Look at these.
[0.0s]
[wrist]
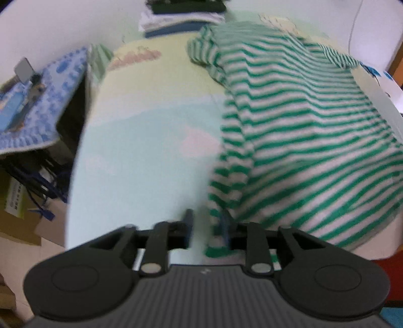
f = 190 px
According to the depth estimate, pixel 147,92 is 29 cm from the camera.
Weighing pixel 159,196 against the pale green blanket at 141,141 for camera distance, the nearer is pixel 159,196.
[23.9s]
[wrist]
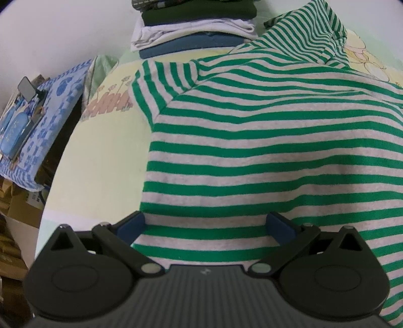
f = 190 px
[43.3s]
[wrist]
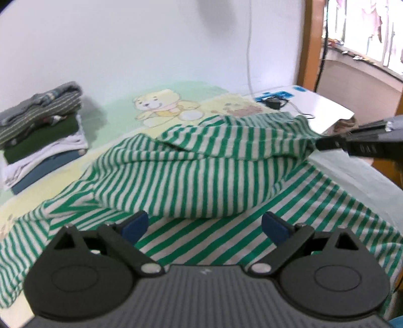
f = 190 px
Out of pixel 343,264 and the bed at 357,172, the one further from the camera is the bed at 357,172.
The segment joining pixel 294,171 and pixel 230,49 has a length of 68 cm.
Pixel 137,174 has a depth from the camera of 26 cm.
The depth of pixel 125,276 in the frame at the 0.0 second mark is 5 cm.
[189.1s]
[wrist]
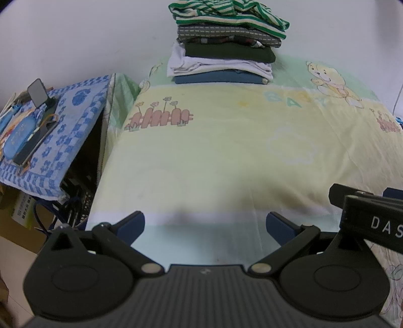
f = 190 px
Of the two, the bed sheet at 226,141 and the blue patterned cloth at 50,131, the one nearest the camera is the bed sheet.
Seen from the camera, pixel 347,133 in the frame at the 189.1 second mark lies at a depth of 32 cm.
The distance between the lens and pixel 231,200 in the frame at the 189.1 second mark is 24 cm.
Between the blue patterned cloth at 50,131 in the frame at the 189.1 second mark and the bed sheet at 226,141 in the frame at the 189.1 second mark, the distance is 46 cm.
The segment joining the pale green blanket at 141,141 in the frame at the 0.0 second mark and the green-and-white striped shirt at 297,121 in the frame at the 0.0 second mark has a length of 21 cm.
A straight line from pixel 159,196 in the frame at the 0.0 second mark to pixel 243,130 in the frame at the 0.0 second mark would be 13 cm long.
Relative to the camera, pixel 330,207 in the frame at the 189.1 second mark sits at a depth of 22 cm.
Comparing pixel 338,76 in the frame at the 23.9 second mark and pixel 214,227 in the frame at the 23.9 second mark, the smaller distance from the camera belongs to pixel 214,227 in the frame at the 23.9 second mark.
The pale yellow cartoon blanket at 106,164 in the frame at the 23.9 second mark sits 21 cm from the camera.
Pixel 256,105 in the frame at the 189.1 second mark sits 36 cm from the camera.
